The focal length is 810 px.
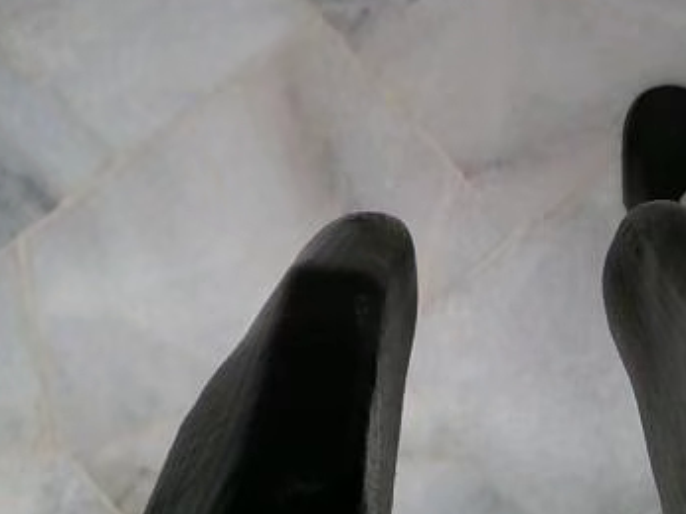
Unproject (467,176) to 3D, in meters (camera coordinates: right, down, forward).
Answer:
(0.106, -0.067, 0.674)

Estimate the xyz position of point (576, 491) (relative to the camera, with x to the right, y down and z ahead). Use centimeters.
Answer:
(20.0, 20.1, 68.7)

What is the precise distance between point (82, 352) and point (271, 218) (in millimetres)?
236

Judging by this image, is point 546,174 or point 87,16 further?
point 87,16

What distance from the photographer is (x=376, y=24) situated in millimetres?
678

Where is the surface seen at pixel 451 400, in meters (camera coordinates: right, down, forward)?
(0.096, 0.125, 0.708)

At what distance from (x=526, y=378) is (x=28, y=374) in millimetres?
484

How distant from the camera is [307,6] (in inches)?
27.33

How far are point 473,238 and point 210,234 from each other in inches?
9.51

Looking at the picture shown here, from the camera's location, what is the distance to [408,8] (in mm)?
667

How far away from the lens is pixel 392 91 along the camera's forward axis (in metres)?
0.68

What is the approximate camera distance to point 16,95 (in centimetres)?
79.7

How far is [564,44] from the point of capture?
633 millimetres

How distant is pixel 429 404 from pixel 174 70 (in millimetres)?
376

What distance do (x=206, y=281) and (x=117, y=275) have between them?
9.0 centimetres

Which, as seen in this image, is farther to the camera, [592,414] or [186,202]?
[186,202]

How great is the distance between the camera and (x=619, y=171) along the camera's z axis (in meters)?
0.64

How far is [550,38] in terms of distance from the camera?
2.084 ft

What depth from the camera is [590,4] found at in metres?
0.62

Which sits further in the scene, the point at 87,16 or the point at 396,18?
the point at 87,16

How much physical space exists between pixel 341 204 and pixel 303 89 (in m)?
0.11
